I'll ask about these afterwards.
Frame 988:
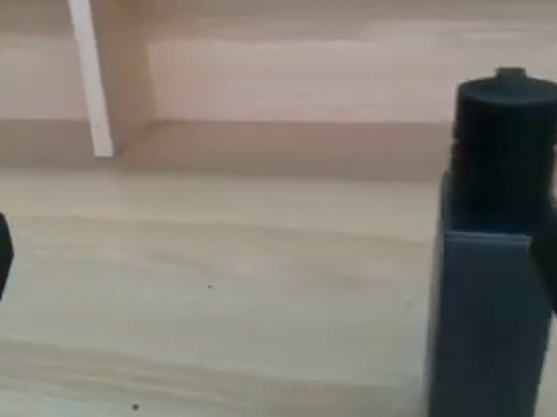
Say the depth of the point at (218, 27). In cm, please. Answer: 57.2 centimetres or so.
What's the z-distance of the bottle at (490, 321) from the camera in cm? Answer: 20.5 centimetres from the camera.
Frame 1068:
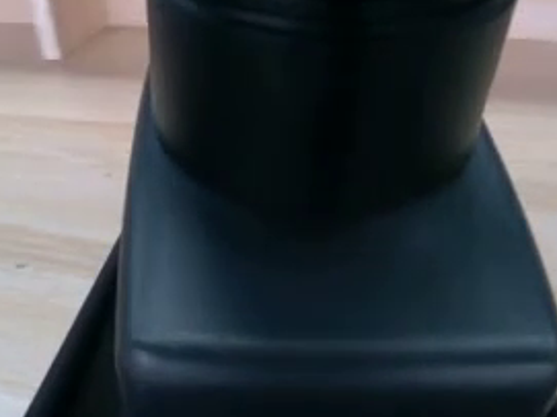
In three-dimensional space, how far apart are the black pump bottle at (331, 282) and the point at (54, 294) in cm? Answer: Around 28.6 centimetres, point to point.
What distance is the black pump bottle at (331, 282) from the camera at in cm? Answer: Approximately 6.2 centimetres.
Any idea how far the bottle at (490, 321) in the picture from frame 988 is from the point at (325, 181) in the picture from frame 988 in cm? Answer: 27.6 centimetres
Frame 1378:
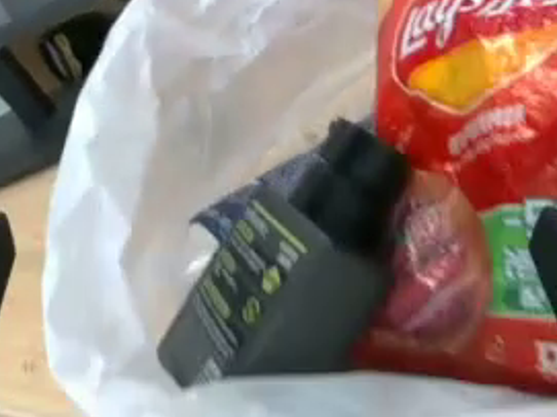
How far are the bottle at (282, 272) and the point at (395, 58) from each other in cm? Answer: The distance is about 9.7 centimetres.
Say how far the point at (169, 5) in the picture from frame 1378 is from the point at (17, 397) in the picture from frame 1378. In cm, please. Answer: 23.5 centimetres or so.
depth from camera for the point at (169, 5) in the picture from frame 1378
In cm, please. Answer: Maybe 27.4 centimetres.
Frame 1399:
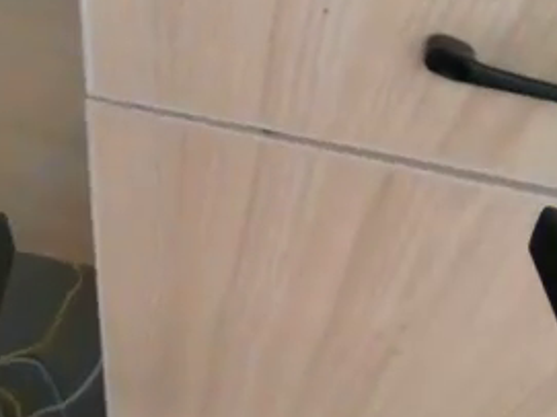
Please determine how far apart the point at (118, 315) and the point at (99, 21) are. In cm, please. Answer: About 24.9 centimetres, straight-line.
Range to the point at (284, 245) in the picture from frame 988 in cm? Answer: That's 39.6 centimetres.
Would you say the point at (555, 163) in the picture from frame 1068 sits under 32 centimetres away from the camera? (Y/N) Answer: N.
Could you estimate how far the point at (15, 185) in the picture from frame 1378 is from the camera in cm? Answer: Its depth is about 63.8 centimetres.
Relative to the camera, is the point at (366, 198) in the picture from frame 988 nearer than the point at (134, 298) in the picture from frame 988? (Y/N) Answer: N.
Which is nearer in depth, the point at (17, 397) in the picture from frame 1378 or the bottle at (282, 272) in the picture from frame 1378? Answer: The bottle at (282, 272) in the picture from frame 1378, I think.
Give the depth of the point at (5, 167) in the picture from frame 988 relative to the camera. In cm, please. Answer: Depth: 56.1 centimetres.
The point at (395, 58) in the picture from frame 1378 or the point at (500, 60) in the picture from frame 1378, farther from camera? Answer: The more distant is the point at (395, 58) in the picture from frame 1378.
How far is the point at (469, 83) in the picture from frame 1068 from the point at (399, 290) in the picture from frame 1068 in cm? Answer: About 2.0 centimetres apart.
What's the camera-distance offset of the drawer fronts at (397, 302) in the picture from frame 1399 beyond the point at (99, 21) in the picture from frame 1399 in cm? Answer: 12.4 centimetres.
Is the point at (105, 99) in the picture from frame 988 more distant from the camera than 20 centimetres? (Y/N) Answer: Y.
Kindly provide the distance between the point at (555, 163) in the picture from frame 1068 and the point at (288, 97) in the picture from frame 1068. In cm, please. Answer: roughly 37.9 centimetres
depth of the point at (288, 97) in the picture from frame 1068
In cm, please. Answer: The camera is 6.0 centimetres from the point at (288, 97) in the picture from frame 1068.
